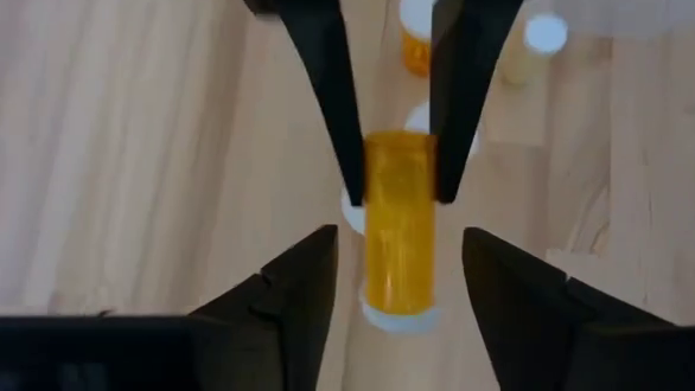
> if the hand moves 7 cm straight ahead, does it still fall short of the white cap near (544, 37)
Yep
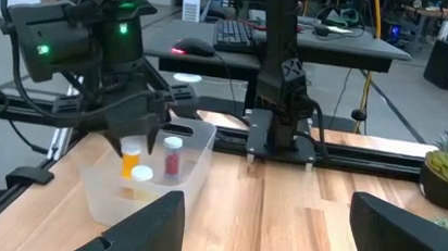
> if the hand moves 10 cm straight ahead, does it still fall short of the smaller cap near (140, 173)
Yep
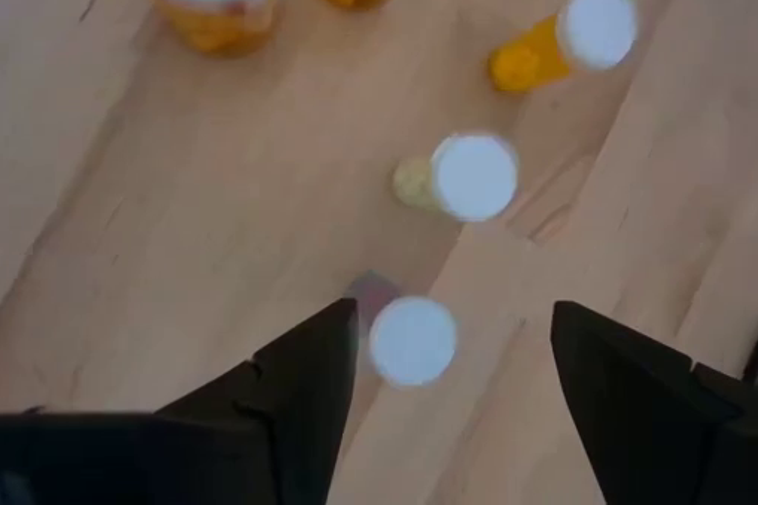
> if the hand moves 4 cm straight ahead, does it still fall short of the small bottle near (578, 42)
Yep
